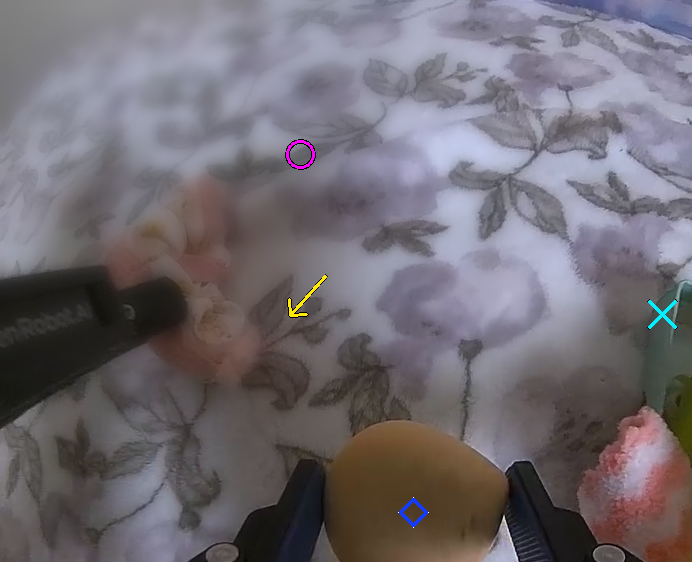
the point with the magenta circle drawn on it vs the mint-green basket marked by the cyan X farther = The point with the magenta circle drawn on it.
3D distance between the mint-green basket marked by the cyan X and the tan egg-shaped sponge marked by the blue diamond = 11.9 centimeters.
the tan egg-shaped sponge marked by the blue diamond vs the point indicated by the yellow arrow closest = The tan egg-shaped sponge marked by the blue diamond.
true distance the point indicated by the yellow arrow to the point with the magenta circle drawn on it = 10.0 centimeters.
